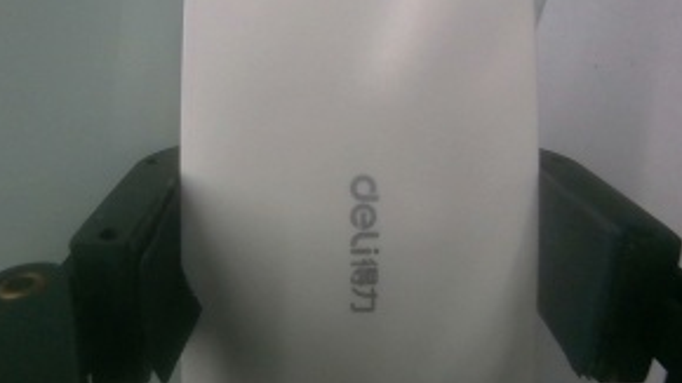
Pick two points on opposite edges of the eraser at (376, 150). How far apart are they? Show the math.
Real size: about 6.0 cm
Endpoints: (182, 150), (537, 150)
Apparent size = 537 - 182 = 355 px
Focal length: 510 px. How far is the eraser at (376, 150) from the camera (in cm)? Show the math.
Distance = focal length * real size / apparent size = 510 * 6.0 / 355 = 8.6 cm
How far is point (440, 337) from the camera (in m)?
0.08
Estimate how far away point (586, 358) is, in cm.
7.4
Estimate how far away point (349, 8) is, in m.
0.09
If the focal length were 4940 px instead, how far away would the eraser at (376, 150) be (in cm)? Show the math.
Distance = focal length * real size / apparent size = 4940 * 6.0 / 355 = 83.5 cm
